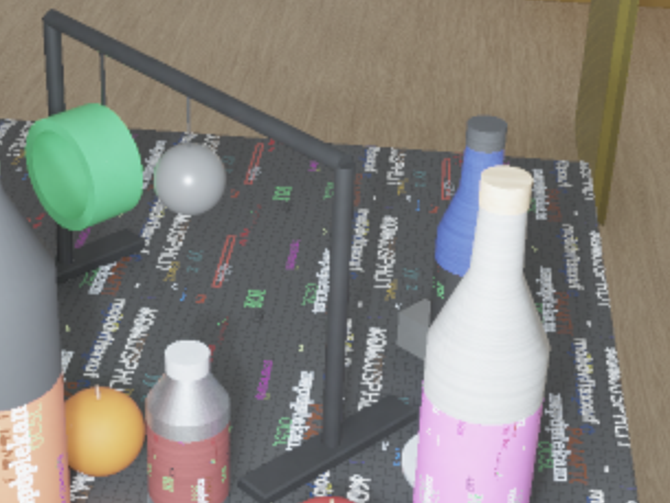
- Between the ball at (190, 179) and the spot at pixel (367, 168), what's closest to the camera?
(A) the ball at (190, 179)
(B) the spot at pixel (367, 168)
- A
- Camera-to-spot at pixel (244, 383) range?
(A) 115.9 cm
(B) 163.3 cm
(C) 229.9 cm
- A
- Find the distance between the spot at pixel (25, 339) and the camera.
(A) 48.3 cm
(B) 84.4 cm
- B
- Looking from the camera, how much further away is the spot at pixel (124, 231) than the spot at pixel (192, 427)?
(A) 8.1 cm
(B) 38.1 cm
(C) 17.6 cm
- B
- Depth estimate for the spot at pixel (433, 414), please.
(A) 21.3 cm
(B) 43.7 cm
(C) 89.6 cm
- C
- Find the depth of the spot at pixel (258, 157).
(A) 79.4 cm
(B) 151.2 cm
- B
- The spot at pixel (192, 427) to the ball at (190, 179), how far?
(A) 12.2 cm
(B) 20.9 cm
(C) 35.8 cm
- B
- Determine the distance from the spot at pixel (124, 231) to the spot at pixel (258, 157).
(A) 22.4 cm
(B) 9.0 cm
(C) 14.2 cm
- A
